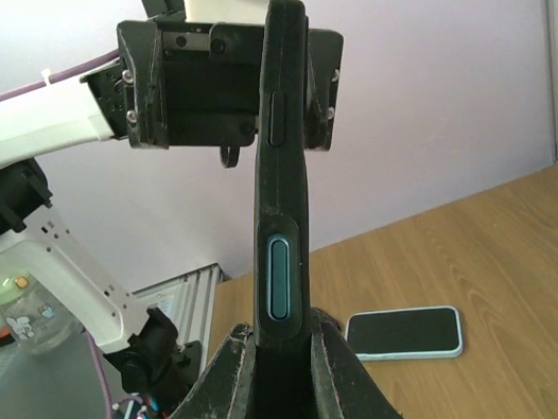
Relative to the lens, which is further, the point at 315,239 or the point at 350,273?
the point at 315,239

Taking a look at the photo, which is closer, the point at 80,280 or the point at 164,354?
the point at 80,280

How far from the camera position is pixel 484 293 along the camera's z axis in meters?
0.571

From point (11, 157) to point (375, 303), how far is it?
0.505 m

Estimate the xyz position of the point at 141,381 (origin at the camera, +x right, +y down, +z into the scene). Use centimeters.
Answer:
(-17.7, 22.2, 53.7)

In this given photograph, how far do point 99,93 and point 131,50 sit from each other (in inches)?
6.25

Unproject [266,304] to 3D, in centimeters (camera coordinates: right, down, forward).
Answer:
(-0.2, 1.9, 8.3)

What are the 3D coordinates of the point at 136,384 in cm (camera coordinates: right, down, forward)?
(-18.6, 22.8, 54.2)

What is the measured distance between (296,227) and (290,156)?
18 mm

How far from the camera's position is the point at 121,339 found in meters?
0.510

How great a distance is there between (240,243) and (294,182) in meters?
0.778

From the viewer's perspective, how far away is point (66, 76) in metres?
0.363

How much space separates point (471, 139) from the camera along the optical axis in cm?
77.7

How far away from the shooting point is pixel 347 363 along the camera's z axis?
0.072m

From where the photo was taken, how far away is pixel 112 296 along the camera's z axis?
1.684ft

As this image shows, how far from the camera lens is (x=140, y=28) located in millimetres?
200

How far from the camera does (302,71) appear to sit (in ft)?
0.360

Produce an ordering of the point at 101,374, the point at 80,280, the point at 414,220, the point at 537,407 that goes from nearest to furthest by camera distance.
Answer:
the point at 537,407 → the point at 80,280 → the point at 101,374 → the point at 414,220

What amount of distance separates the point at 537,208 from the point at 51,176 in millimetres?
862

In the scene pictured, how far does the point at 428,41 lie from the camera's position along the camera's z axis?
69.1 cm

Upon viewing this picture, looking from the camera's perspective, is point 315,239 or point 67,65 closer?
point 67,65

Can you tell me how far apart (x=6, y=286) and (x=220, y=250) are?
0.409 metres

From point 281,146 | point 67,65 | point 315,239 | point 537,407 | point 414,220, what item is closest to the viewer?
point 281,146
